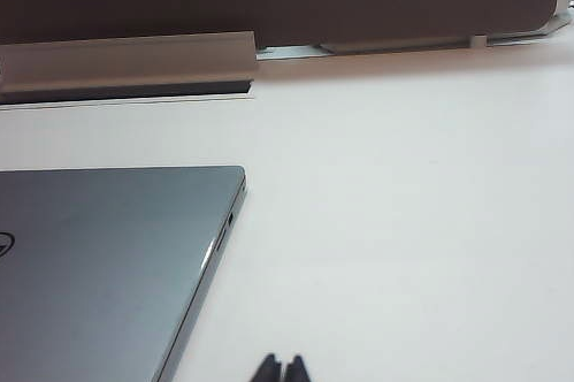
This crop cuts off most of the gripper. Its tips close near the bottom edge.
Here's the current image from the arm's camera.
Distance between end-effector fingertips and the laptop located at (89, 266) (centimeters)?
29.0
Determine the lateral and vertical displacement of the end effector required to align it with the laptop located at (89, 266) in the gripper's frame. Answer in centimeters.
left 15.5, down 14.9
